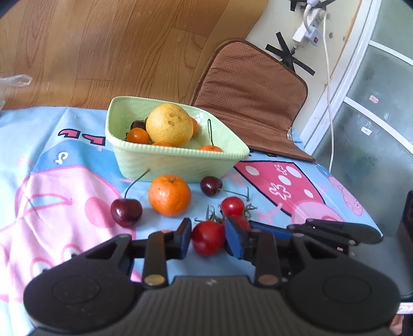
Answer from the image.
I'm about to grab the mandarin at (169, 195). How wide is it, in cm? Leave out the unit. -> 4.0
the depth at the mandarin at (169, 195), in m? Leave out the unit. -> 0.165
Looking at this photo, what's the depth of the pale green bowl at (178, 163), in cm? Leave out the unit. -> 19.2
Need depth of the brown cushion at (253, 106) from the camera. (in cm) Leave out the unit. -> 51.2
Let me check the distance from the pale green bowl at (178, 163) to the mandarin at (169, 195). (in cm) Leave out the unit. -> 4.0
